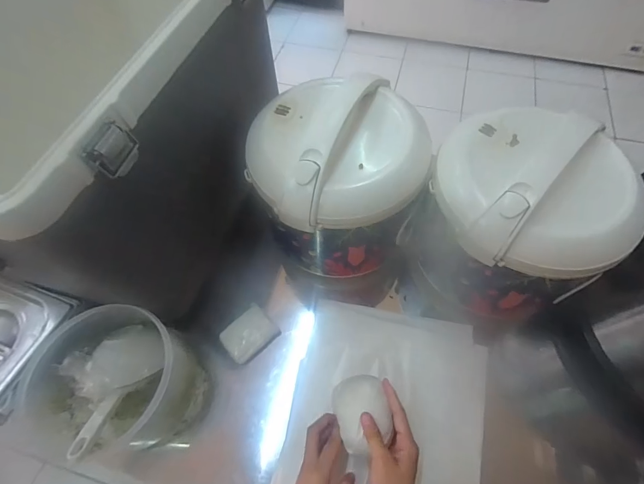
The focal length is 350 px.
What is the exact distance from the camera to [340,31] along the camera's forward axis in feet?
7.542

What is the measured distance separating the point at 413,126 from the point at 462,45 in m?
2.098

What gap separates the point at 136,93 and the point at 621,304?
24.57 inches

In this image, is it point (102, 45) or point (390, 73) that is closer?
point (102, 45)

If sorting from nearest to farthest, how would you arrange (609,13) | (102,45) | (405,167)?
1. (405,167)
2. (102,45)
3. (609,13)

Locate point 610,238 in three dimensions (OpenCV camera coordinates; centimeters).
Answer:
(31.9, -0.5, 37.1)

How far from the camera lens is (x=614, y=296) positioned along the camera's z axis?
17.85 inches

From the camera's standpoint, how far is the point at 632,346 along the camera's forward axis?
0.468 metres

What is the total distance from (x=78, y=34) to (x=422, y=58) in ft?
6.740

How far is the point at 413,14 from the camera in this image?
80.71 inches

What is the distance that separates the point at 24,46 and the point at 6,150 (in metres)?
0.141

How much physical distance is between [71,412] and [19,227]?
31.0cm

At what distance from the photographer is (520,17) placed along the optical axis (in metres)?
1.838

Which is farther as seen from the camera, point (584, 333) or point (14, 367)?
point (584, 333)

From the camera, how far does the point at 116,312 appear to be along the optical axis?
502 mm

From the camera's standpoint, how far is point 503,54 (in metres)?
2.024

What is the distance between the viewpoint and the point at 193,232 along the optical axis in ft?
1.867

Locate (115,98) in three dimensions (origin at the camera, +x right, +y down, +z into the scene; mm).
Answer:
(-186, -132, 322)

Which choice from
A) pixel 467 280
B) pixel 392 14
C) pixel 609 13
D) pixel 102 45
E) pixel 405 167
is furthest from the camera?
pixel 392 14

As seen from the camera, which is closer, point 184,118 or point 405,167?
point 405,167

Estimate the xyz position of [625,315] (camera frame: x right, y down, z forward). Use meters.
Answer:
(0.396, 0.094, 0.442)

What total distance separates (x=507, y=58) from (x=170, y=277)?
2295 millimetres

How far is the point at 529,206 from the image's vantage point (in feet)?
1.181
